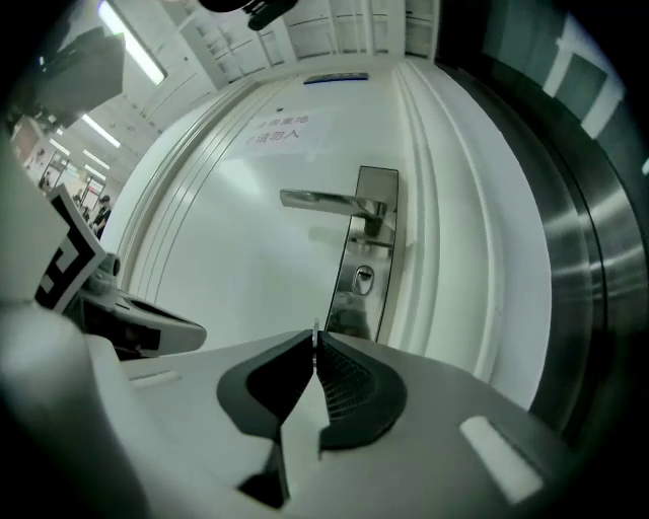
farther of the plate near (378,184) and the key blade near (314,340)	The plate.
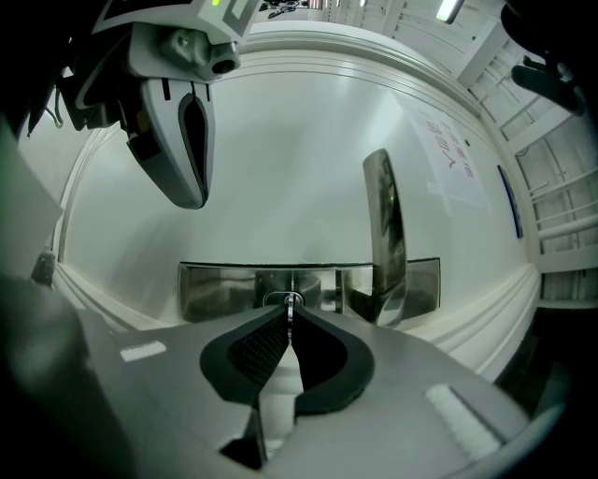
farther of the point at (320,174) and the lock plate near (220,290)	The point at (320,174).
